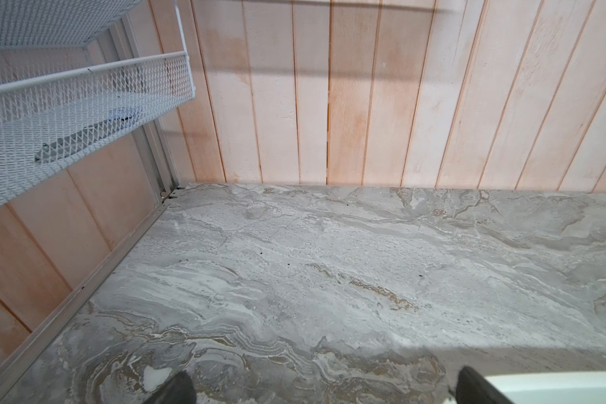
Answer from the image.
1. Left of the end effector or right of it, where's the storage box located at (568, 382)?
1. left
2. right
2
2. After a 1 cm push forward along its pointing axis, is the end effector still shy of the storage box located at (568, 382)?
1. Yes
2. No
1
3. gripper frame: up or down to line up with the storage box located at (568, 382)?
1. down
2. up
1
